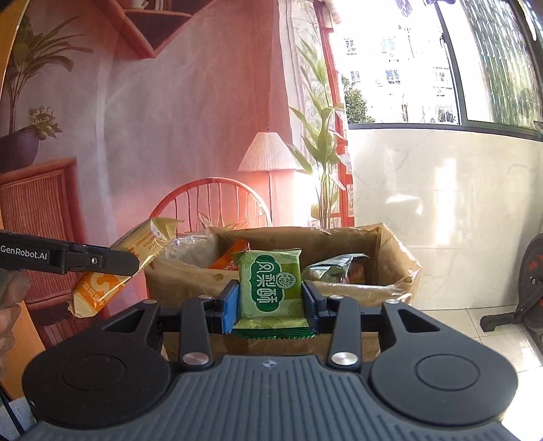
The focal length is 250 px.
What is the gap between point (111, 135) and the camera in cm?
45.2

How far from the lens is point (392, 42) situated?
1026 millimetres

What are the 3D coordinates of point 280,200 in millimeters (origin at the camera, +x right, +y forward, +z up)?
(37, 813, 75)

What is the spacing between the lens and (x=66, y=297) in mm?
408

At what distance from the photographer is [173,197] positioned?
0.575 m

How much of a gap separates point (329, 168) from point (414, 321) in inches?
37.57

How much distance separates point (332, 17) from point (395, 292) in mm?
1282

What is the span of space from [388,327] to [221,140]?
646 mm

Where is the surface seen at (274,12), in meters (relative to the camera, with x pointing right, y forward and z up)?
(0.021, 0.690, 0.777)

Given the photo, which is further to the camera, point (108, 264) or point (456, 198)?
point (456, 198)

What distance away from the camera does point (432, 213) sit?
3.545ft

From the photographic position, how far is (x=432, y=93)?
3.379ft

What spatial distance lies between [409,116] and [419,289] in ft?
3.063

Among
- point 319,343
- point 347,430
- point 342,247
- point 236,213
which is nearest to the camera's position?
point 347,430

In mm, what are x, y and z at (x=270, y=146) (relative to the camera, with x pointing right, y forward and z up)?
(4, 754, 238)

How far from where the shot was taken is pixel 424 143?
1.018 metres

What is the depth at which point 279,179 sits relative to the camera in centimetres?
80.0

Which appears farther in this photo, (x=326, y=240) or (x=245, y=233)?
(x=245, y=233)

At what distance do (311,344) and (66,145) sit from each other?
0.563m

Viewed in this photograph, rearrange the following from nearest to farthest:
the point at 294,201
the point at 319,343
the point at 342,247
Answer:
1. the point at 319,343
2. the point at 342,247
3. the point at 294,201

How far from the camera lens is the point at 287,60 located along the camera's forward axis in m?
0.764

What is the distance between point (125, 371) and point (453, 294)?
5.071ft

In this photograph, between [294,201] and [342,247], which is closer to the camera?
[342,247]
